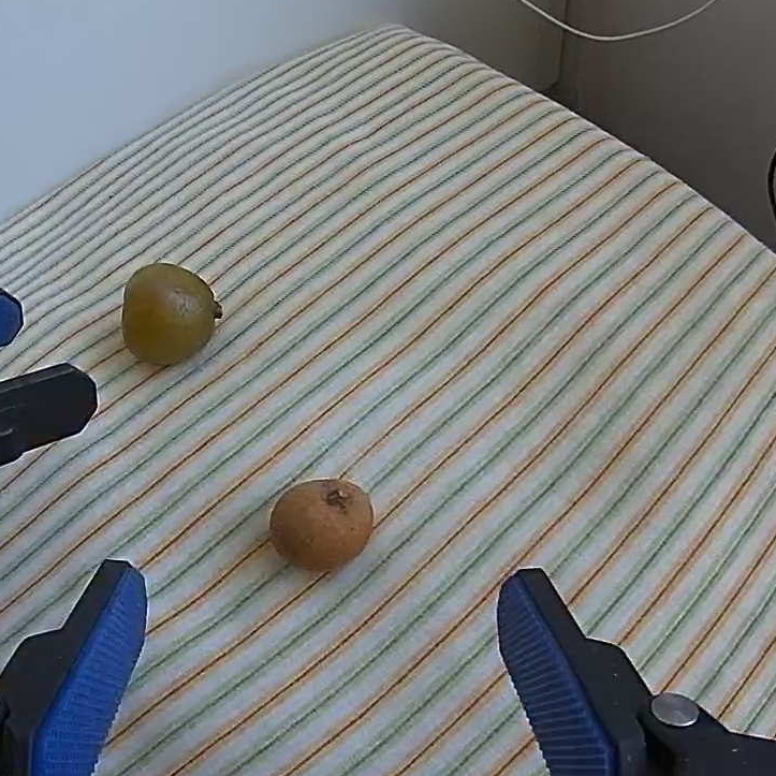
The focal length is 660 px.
How far should the jaws open to grab the brown fruit at (x=320, y=526)? Reply in plain English.
Measured across, the brown fruit at (x=320, y=526) comes to 2.7 cm.
Guess how far the brown fruit at (x=320, y=526) is from the lens. Reply in plain English.
The brown fruit at (x=320, y=526) has a depth from the camera of 16.9 cm.
